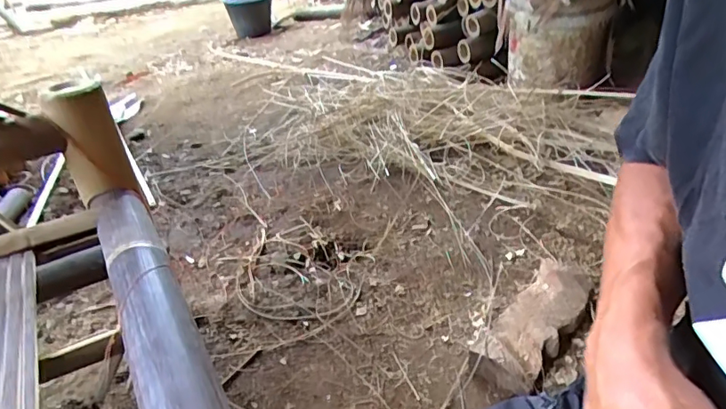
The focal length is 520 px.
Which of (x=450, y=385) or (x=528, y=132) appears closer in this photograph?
(x=450, y=385)

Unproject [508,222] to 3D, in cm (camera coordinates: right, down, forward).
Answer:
(33.6, 4.2, 119.9)

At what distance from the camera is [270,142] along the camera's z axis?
5.222ft

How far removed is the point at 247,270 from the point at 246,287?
2.28 inches

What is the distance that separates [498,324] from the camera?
2.921 ft

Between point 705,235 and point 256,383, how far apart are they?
736 mm

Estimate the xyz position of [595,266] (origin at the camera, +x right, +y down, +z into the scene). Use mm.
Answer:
(471, 125, 1050)

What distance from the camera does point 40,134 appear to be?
67.4cm

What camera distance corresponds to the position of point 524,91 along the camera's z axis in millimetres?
1542

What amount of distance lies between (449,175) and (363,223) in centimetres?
27.6

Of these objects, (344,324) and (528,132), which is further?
(528,132)

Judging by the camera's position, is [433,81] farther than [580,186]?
Yes

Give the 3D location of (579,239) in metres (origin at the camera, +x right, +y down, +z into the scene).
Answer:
(0.476, 0.077, 1.140)

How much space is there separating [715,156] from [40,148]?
0.74m

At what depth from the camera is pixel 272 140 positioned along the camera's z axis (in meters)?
1.60

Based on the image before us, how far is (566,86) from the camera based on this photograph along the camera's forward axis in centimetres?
146.9

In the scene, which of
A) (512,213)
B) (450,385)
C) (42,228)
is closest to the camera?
(42,228)

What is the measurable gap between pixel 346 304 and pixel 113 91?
150.5cm

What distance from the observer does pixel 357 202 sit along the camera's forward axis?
1.32m

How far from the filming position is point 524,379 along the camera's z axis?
80.0 centimetres

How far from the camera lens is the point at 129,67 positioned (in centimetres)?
227.7

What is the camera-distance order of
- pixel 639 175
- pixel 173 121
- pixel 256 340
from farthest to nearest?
pixel 173 121 → pixel 256 340 → pixel 639 175

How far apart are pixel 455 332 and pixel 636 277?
618 mm
